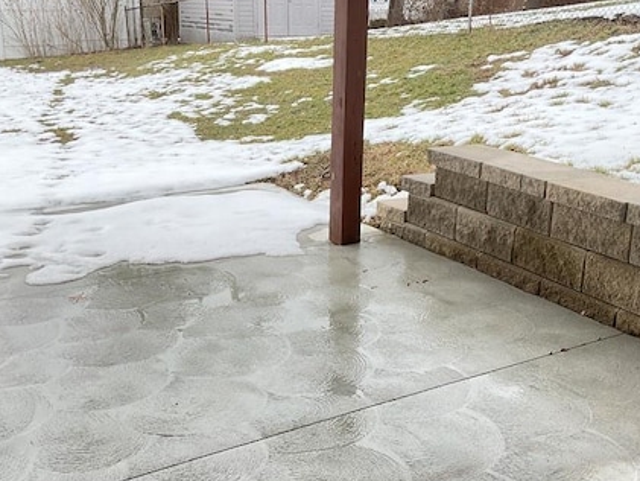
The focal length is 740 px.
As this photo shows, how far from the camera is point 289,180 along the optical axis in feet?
16.4

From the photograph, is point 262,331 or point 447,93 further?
point 447,93

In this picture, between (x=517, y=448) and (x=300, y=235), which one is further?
(x=300, y=235)

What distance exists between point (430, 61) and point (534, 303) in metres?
5.23

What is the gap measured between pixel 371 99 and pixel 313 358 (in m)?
4.72

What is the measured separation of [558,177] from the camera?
278cm

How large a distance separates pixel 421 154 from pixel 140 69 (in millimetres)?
7429

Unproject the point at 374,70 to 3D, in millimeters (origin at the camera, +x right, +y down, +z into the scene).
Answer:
(575, -1775, 7782)

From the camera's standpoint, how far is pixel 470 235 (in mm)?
3148

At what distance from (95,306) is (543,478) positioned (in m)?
1.74

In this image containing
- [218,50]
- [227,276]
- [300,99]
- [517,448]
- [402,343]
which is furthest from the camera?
[218,50]

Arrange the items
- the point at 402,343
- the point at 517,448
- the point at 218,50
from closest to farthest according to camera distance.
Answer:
the point at 517,448, the point at 402,343, the point at 218,50

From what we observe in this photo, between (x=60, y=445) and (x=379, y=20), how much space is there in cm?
1463

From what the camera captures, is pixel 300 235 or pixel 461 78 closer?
pixel 300 235

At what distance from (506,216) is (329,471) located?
5.12 ft

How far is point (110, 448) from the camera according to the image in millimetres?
1843

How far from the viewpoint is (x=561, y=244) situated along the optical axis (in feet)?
8.96

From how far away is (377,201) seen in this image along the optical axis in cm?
393

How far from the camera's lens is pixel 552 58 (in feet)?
21.7

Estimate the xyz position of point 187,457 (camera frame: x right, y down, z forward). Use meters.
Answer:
(-0.32, 0.53, 1.80)

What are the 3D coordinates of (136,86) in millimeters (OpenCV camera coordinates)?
(-2458, -2062, 9966)

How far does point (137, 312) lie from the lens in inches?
106

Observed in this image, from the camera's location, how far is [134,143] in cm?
672
